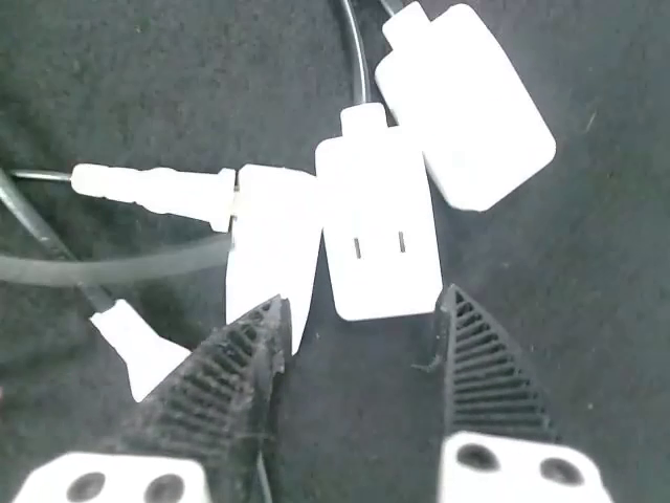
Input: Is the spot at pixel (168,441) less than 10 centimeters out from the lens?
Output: Yes
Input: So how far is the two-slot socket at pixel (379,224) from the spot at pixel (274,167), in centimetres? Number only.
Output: 3.6
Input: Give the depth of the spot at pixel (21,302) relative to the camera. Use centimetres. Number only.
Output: 13.6
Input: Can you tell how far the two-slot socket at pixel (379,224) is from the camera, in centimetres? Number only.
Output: 12.7
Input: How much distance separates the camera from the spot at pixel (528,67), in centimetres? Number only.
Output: 14.4
